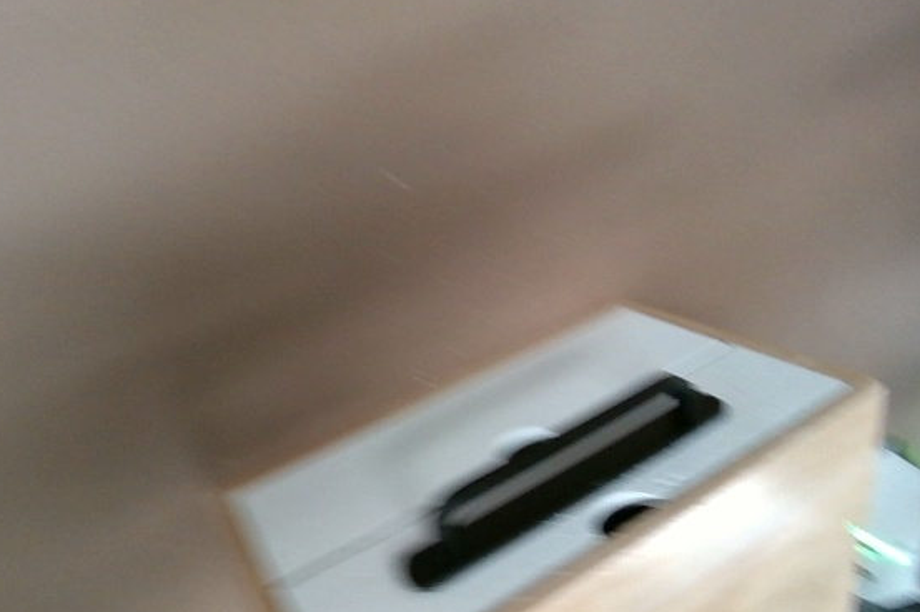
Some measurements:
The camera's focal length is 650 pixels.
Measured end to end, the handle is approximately 19.6 centimetres.
